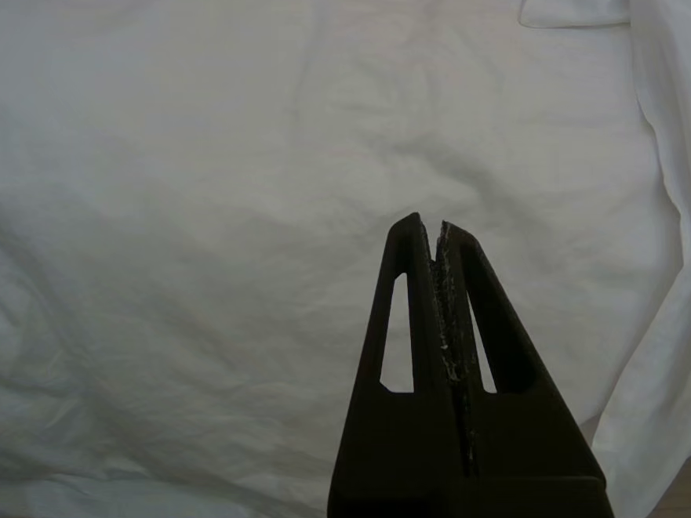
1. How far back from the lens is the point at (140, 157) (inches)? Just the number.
13.0
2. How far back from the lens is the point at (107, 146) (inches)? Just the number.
13.2
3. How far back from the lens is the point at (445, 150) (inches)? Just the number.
11.7
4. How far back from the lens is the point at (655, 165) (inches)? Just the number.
11.6
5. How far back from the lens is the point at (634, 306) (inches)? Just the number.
11.5
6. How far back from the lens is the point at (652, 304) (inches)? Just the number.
11.5
